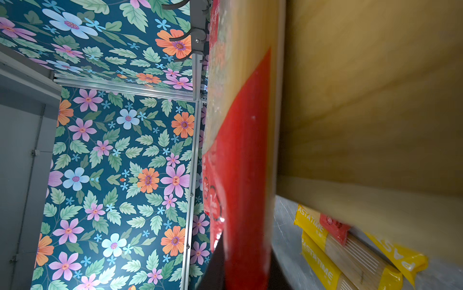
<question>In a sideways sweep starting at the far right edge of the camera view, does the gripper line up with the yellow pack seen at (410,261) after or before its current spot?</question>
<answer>before</answer>
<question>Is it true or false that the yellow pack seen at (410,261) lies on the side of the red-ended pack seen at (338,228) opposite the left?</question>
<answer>true</answer>
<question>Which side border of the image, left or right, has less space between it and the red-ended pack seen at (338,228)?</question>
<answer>right</answer>
